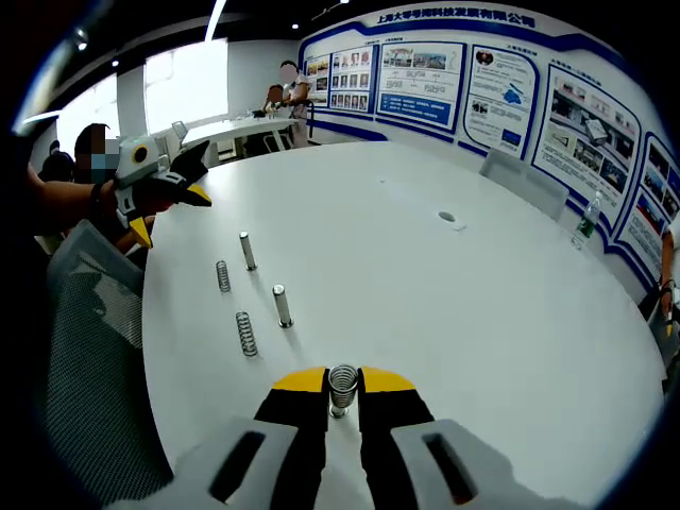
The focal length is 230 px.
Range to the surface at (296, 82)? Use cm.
About 189.6 cm.
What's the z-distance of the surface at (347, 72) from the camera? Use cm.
Looks like 248.6 cm.
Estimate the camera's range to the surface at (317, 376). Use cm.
That's 9.0 cm.
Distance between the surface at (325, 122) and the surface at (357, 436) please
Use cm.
approx 424.9 cm
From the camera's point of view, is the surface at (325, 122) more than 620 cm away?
no
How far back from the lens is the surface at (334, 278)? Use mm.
Close to 298 mm.
